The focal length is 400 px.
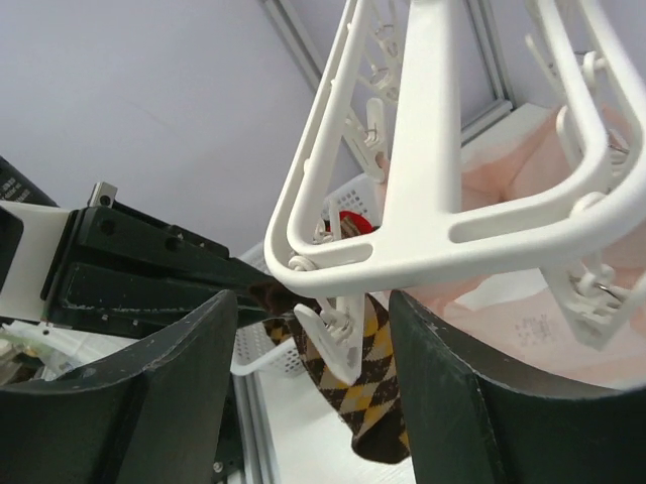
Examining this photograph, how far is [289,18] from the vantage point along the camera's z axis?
1.978 ft

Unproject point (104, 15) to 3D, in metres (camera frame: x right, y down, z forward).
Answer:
(-0.318, -0.334, 0.568)

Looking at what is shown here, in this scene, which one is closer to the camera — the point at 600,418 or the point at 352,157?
the point at 600,418

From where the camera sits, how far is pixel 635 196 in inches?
4.57

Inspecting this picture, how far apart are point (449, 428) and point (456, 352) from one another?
16mm

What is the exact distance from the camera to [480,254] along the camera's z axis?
13.4 cm

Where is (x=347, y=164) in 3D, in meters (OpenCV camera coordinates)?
(0.050, -0.163, 0.801)

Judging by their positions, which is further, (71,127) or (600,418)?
(71,127)

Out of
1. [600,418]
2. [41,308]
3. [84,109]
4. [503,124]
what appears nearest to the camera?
[600,418]

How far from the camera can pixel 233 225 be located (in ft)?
2.630

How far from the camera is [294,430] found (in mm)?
556

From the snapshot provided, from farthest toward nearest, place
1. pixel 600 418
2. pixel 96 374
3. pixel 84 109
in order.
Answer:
pixel 84 109 > pixel 96 374 > pixel 600 418

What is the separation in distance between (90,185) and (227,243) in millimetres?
268

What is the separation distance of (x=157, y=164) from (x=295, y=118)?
259 mm

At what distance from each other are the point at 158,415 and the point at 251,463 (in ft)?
1.798

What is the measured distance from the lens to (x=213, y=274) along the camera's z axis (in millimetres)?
215

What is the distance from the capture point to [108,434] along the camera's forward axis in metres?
0.064

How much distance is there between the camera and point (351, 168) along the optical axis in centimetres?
80.9

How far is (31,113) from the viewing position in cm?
60.8

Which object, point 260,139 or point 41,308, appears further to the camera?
point 260,139

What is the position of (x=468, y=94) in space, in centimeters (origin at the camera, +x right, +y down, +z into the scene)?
(30.3, -31.4, 81.5)

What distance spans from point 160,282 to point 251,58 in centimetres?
55.2

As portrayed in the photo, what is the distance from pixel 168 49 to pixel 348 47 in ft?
1.537
